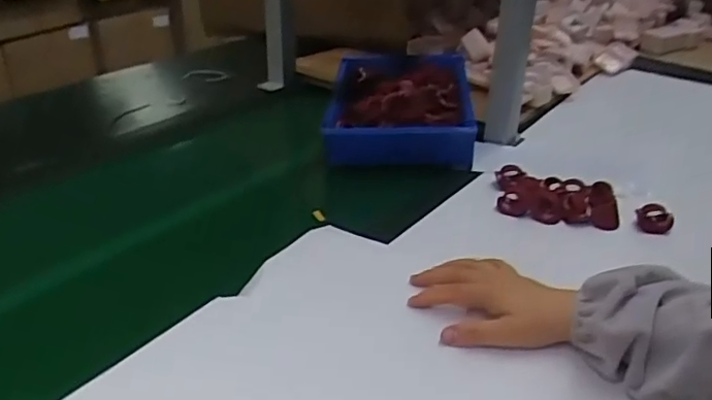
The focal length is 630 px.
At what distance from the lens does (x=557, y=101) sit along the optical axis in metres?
1.044

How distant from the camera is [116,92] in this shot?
123.6cm

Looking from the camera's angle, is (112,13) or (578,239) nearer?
(578,239)

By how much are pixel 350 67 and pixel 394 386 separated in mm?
562

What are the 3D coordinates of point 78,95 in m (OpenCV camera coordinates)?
(-0.442, -0.167, 0.999)

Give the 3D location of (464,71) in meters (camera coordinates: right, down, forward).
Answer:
(0.182, -0.215, 1.049)

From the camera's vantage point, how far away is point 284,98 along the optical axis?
3.542 feet

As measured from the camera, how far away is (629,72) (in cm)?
119.0

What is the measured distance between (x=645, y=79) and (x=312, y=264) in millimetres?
848

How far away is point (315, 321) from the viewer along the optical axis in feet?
2.014

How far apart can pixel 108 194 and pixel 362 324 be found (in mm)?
662

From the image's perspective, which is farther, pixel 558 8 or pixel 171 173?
pixel 558 8

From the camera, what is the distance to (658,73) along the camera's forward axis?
4.016ft

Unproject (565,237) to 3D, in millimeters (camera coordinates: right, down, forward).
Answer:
(248, 45, 741)

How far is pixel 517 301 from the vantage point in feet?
1.809

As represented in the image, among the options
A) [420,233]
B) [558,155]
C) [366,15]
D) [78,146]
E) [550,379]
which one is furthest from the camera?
[366,15]

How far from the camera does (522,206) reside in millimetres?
736

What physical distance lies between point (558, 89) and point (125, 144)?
0.727 metres

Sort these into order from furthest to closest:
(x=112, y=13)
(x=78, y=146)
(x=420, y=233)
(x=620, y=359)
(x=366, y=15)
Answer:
(x=112, y=13) > (x=366, y=15) > (x=78, y=146) > (x=420, y=233) > (x=620, y=359)

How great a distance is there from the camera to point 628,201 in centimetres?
76.7

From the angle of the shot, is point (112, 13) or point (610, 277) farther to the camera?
point (112, 13)

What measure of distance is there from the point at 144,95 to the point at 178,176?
0.249 meters

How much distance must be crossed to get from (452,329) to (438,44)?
64.1cm
